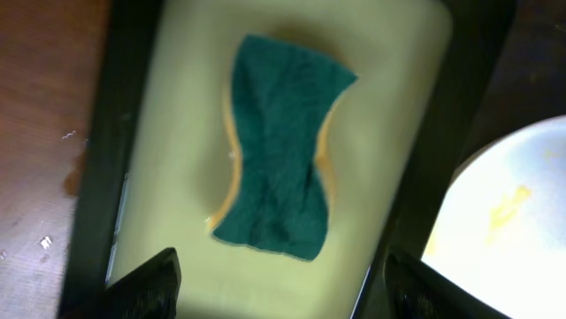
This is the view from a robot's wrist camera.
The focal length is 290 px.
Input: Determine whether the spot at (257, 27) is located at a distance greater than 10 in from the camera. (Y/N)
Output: N
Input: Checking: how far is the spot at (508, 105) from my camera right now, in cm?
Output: 18.8 cm
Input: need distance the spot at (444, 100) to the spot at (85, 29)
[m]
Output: 0.228 m
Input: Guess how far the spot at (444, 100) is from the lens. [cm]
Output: 17.3 cm
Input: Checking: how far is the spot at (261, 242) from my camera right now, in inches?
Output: 6.6 in
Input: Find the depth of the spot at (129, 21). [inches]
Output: 6.6 in
